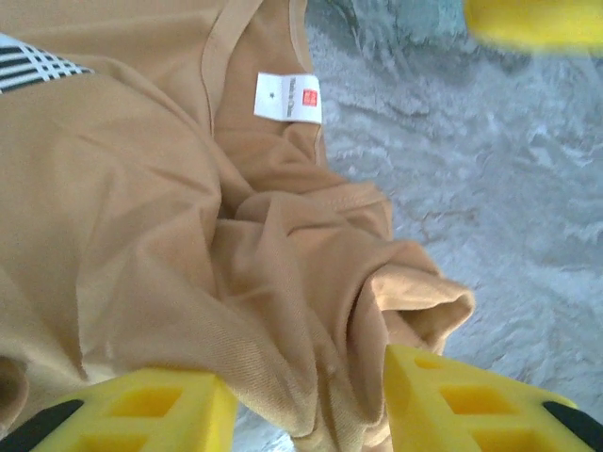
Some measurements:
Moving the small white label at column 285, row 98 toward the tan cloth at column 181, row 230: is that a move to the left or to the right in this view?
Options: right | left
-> left
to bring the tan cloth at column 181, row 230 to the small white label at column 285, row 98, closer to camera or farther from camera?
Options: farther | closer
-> farther
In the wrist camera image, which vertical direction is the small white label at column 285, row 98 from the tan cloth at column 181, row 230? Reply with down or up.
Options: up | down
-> up
